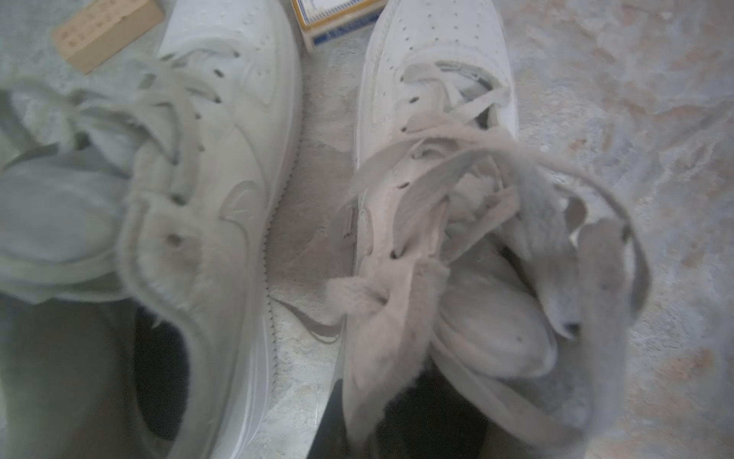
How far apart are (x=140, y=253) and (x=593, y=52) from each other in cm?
26.7

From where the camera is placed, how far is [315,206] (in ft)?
0.568

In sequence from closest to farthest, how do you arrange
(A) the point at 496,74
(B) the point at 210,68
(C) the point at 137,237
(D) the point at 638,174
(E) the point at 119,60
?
1. (C) the point at 137,237
2. (B) the point at 210,68
3. (A) the point at 496,74
4. (D) the point at 638,174
5. (E) the point at 119,60

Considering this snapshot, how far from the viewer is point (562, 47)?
0.565 feet

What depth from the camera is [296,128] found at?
0.518 feet

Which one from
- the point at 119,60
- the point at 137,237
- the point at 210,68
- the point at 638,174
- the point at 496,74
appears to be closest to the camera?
the point at 137,237

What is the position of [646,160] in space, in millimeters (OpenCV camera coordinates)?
(188, -49, 166)

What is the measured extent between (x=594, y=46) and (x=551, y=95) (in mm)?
42

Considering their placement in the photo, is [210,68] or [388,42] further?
[388,42]

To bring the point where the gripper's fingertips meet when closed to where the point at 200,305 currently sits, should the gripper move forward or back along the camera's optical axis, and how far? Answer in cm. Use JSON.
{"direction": "back", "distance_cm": 1.8}

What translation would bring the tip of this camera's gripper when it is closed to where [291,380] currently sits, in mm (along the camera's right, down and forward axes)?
(-42, 34, 72)

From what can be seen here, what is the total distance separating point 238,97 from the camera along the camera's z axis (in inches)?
4.45

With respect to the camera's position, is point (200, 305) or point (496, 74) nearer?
point (200, 305)

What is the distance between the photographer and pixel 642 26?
0.171 m

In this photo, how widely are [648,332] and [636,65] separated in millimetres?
162

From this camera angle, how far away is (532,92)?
0.562 ft

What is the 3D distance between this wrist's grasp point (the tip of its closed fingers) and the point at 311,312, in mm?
80

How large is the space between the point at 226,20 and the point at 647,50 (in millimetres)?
261

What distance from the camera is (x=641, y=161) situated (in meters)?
0.166

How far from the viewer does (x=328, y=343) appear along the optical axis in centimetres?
16.7

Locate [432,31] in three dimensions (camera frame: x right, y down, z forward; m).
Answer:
(0.041, -0.104, 0.136)

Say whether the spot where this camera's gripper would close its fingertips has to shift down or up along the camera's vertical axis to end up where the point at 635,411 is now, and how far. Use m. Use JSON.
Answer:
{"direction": "down", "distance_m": 0.048}

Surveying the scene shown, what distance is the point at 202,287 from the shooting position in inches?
3.06

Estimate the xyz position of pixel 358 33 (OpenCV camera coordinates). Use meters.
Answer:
(0.002, -0.133, 0.174)

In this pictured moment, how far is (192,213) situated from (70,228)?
26 mm

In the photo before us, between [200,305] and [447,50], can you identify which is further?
[447,50]
